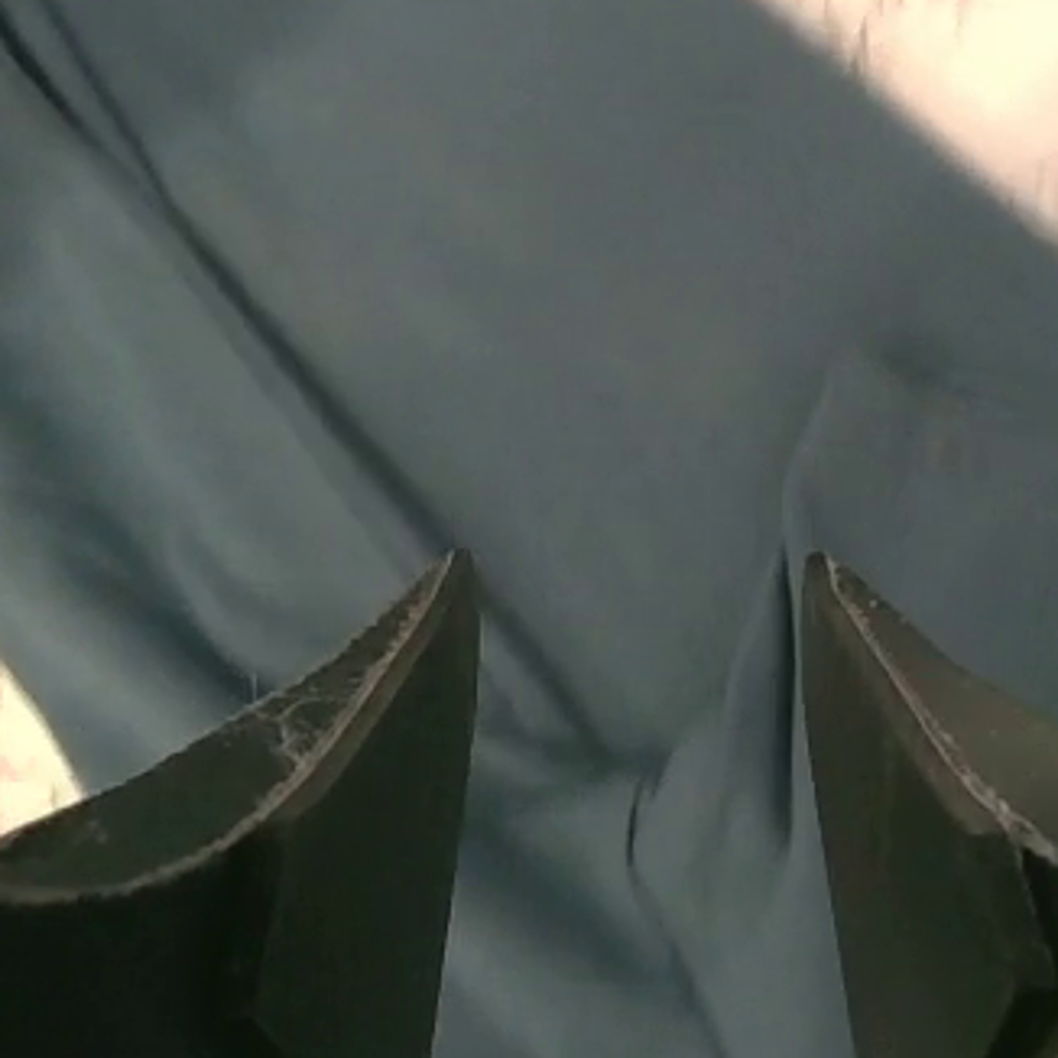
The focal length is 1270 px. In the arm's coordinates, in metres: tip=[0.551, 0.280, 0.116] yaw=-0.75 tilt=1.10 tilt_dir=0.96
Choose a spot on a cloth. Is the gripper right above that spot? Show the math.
Cloth: pixel (368, 209)
Spot straight below the gripper: (783, 635)
Error right in the image: about -0.092 m
Error up in the image: about 0.097 m
Image right, in the arm's axes = (cos(yaw), sin(yaw)) = (cos(-0.75), sin(-0.75)) = (0.732, -0.682)
Image up, in the arm's axes = (-sin(yaw), cos(yaw)) = (0.682, 0.732)
Move = error right * image right + error up * image up = -0.092 * (0.732, -0.682) + 0.097 * (0.682, 0.732) = (-0.001, 0.134) m
Target = tip + move = (0.551, 0.280) + (-0.001, 0.134) = (0.550, 0.414) m
Length of the move = sqrt((-0.001)^2 + 0.134^2) = 0.134 m
Lined up (within 0.02 m)? 0.134 >= 0.02, so no
